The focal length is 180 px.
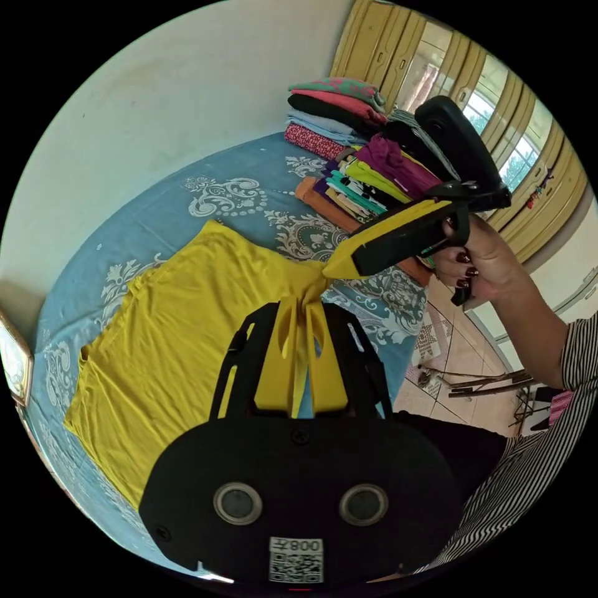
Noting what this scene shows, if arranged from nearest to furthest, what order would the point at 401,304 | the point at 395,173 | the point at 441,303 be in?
the point at 395,173 < the point at 401,304 < the point at 441,303

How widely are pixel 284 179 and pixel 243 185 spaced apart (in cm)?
16.5

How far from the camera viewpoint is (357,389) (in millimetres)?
66

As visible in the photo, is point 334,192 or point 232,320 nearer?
point 232,320

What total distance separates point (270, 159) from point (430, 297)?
1.551 meters

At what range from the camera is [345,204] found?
40.6cm

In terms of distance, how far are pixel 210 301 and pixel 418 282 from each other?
0.550 meters

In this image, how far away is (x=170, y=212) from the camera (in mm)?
431

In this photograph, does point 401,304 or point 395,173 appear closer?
point 395,173

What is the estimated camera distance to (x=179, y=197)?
1.522ft

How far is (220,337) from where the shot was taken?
311 millimetres

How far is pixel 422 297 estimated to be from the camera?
0.440m

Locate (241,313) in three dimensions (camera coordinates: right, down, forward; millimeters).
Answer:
(-114, 20, 326)

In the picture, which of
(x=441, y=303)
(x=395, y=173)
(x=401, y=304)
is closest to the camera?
(x=395, y=173)

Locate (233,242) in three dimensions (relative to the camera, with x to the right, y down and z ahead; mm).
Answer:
(-160, -145, 383)

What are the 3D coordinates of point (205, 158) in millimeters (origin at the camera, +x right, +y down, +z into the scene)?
(-464, -704, 598)

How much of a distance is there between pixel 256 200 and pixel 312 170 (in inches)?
14.56

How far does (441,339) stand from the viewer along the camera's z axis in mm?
1139

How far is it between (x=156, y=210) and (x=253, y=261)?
0.454m

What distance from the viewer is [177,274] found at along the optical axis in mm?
342

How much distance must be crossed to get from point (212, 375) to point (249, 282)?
194 millimetres

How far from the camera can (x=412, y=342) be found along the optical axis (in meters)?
0.383

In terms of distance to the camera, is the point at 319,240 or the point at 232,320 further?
the point at 319,240
